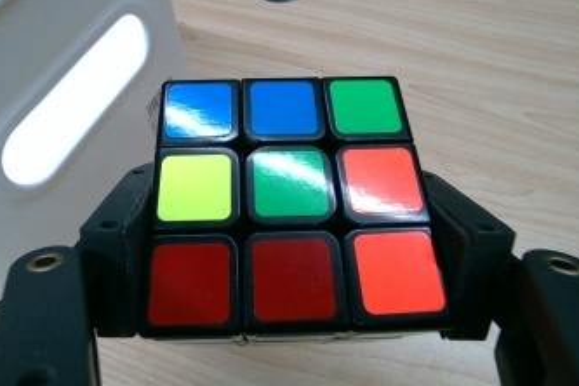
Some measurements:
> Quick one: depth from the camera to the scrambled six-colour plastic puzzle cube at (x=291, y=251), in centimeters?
7.2 centimeters.
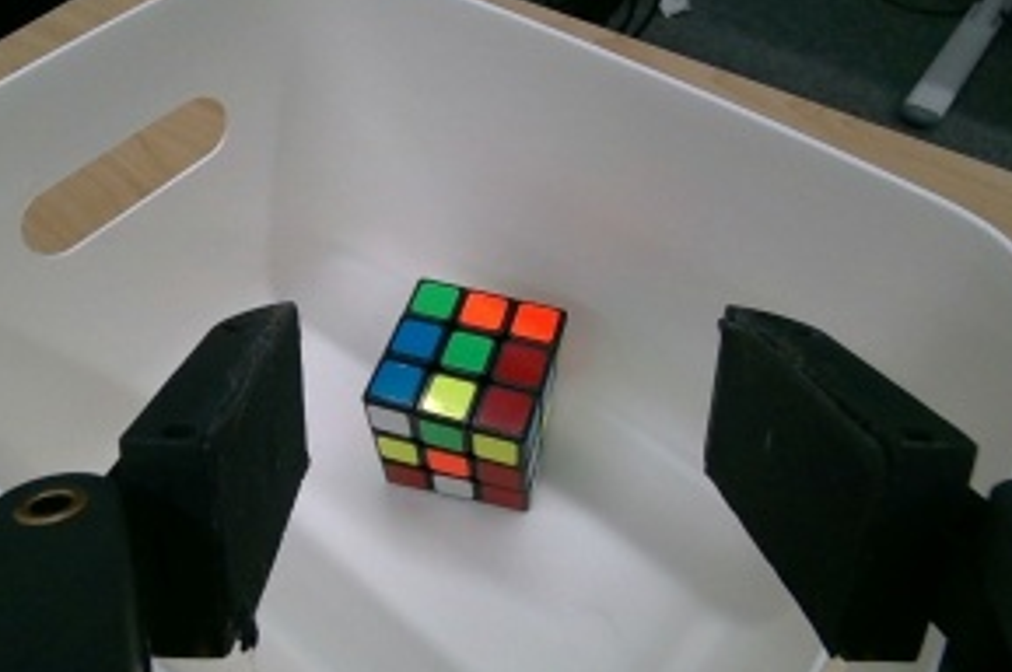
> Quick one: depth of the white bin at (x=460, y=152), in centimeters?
27.6 centimeters.
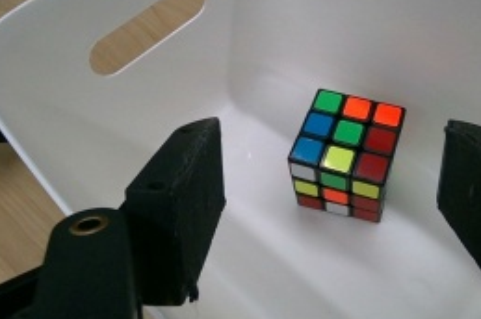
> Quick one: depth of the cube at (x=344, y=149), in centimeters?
22.8 centimeters.
